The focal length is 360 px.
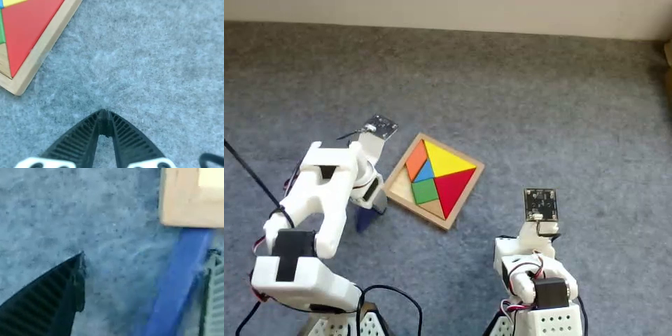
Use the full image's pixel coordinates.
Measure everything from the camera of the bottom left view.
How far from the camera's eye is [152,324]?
0.424ft

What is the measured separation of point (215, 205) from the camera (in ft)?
0.356

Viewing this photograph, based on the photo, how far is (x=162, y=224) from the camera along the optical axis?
0.116m

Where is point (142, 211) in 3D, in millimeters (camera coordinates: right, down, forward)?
(10, -13, 114)

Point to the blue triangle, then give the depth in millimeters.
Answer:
(172, 299), 124 millimeters

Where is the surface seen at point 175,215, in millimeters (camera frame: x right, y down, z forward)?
(19, -11, 108)

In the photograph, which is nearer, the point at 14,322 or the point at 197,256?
the point at 14,322

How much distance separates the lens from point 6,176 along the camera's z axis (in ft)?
0.352

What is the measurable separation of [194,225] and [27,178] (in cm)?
5.3

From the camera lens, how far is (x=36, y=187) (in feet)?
0.358

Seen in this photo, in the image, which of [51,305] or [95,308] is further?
[95,308]

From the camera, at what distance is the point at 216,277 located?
4.41 inches

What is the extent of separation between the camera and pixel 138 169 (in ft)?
0.350

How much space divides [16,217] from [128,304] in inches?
2.00

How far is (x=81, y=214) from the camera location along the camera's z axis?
0.114 m

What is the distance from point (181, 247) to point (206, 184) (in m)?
0.022
